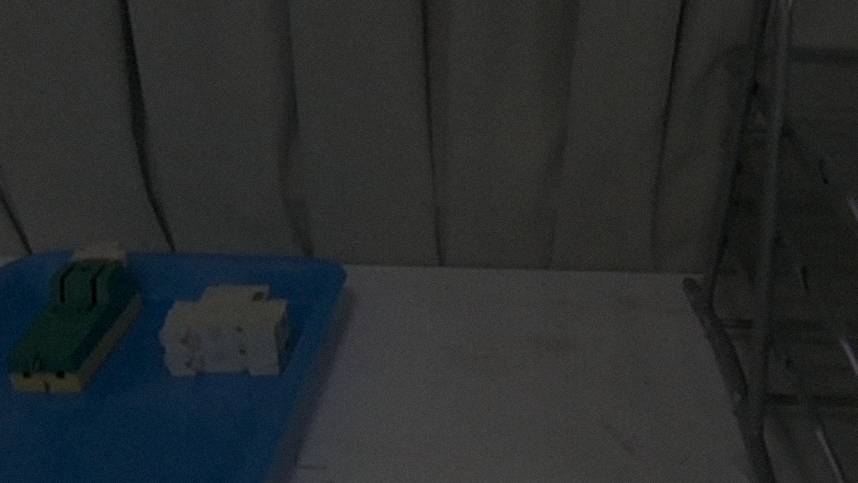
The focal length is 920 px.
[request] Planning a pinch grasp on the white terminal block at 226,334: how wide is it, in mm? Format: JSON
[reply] {"answer_mm": 84}
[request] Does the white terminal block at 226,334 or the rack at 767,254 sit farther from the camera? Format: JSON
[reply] {"answer": "white terminal block"}
